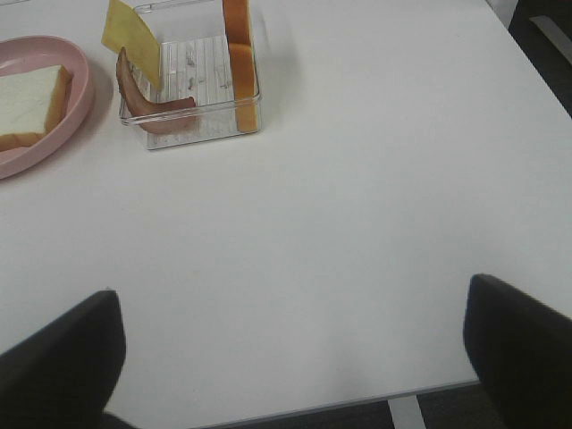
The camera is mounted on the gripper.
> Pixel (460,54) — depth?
487 millimetres
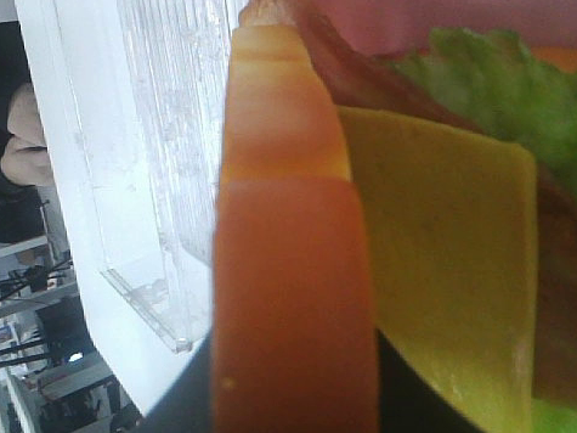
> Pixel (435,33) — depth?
139 millimetres
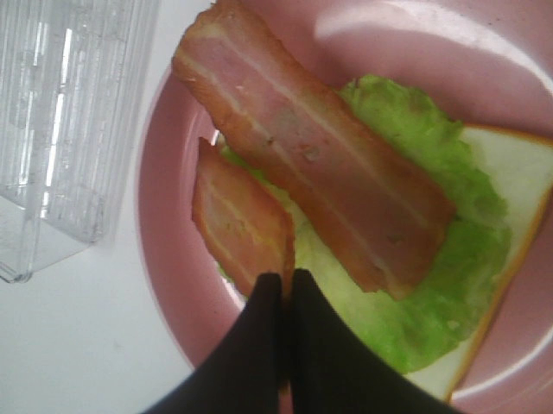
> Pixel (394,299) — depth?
158 millimetres
